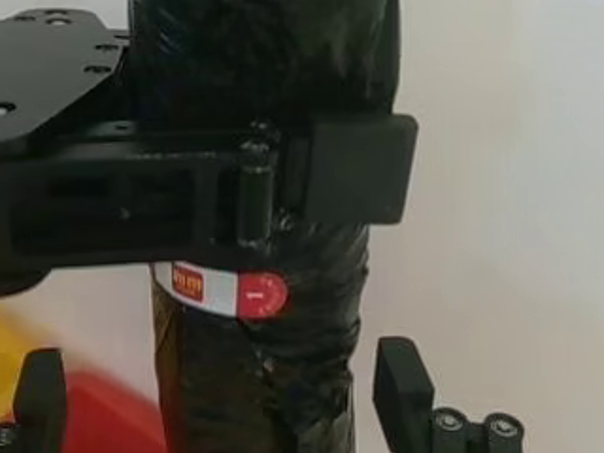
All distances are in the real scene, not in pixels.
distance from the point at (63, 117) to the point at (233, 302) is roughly 0.049 metres
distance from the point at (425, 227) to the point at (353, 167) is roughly 0.146 metres
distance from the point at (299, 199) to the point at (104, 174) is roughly 0.033 metres
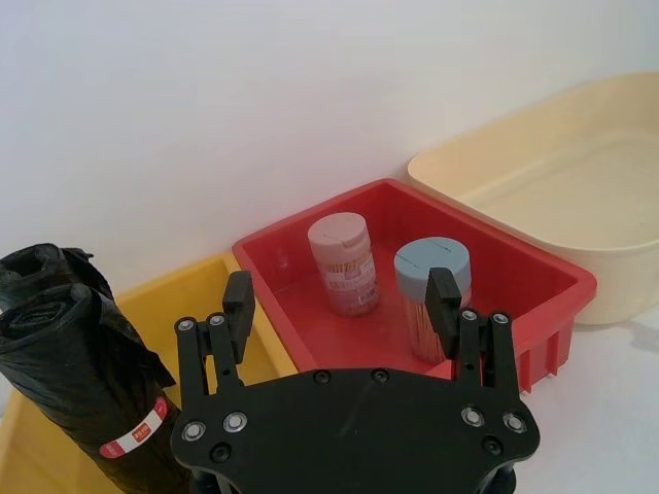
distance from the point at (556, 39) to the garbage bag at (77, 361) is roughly 0.603 metres
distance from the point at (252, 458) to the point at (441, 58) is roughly 0.450 metres
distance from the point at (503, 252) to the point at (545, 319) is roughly 0.077 metres
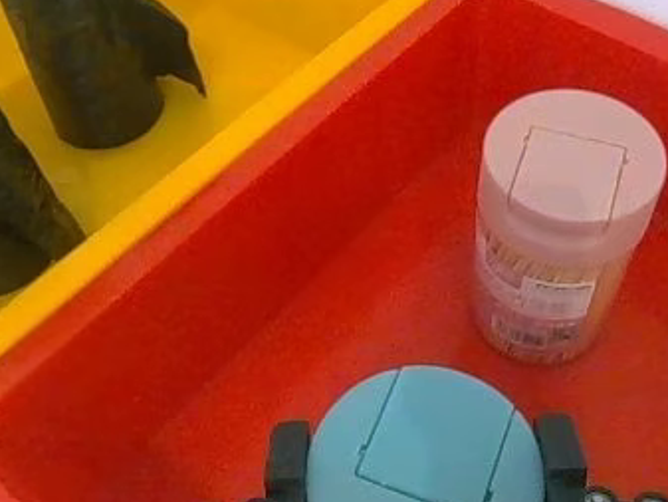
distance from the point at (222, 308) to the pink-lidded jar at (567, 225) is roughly 0.110 metres
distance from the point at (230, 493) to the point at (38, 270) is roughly 0.108 metres
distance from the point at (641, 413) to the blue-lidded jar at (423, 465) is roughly 0.129 metres
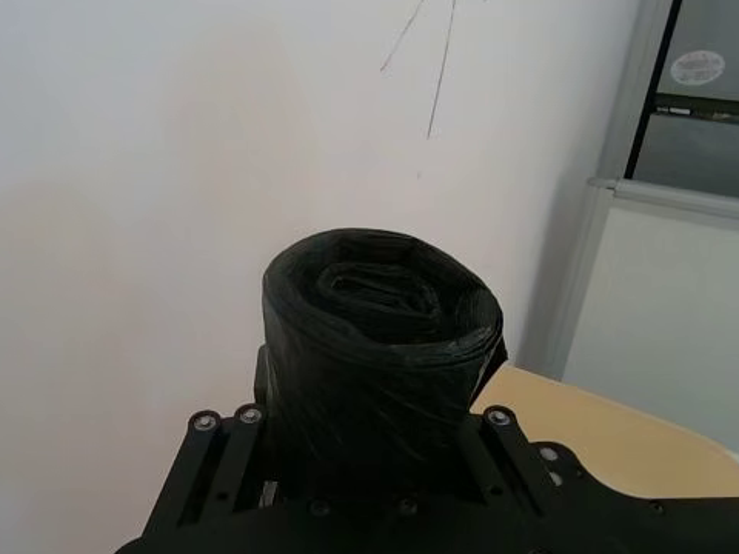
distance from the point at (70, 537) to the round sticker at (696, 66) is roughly 1.169 metres
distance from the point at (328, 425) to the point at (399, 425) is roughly 0.015 metres
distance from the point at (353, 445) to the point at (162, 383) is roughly 0.145 metres
